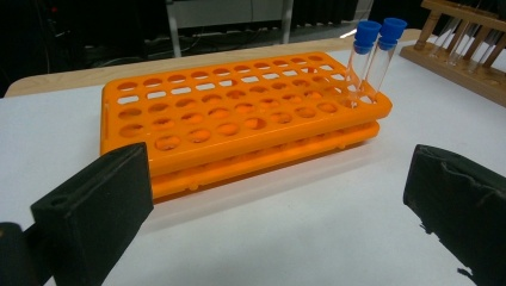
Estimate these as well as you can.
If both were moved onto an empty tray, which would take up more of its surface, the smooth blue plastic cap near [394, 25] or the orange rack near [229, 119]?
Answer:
the orange rack
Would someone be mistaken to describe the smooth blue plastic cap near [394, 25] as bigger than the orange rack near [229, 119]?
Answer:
yes
